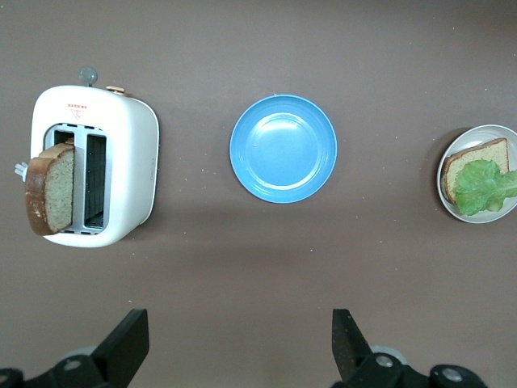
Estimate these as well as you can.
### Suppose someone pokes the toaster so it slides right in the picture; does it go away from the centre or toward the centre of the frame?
toward the centre

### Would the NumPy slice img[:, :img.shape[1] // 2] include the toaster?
yes

